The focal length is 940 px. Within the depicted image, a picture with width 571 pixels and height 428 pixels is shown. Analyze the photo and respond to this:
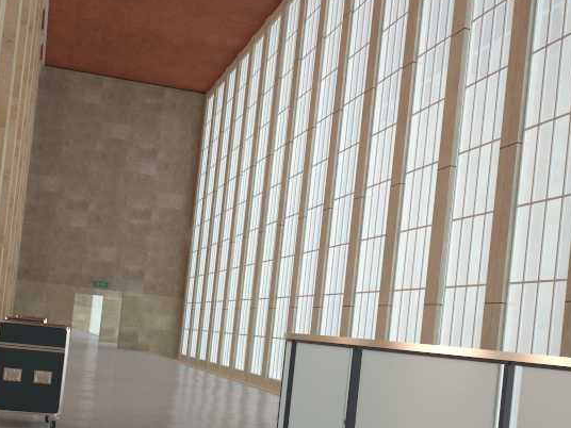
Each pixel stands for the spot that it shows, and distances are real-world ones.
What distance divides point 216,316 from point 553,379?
4335 centimetres

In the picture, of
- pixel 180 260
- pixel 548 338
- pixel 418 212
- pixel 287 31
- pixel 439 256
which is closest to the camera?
pixel 548 338

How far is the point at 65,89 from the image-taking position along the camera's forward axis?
6162 centimetres

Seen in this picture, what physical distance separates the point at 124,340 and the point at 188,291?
17.1 ft

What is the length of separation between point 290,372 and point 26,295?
4946cm

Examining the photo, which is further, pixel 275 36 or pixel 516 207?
pixel 275 36

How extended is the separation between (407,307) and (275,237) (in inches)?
627

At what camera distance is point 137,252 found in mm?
61738

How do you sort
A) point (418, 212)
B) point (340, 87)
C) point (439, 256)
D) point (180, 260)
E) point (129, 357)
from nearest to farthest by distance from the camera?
point (439, 256)
point (418, 212)
point (340, 87)
point (129, 357)
point (180, 260)

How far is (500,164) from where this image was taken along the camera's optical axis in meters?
21.2

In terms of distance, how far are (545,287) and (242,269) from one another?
2811 cm

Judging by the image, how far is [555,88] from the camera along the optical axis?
19678 millimetres

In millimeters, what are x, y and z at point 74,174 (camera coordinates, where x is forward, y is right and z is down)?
(61206, -13469, -2472)

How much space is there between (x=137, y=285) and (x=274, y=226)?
22.4m

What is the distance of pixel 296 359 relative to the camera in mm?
12860

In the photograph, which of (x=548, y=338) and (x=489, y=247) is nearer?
(x=548, y=338)

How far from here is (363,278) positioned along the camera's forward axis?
2921cm

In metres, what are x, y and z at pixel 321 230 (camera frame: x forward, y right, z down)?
(33.94, 1.28, 0.61)

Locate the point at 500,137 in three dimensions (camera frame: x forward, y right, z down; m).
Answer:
(21.68, 4.90, -1.72)

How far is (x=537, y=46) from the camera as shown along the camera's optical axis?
68.0 feet

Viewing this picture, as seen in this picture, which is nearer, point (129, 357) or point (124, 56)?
point (129, 357)

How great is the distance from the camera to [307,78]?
39235mm

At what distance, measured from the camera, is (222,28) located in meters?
50.2
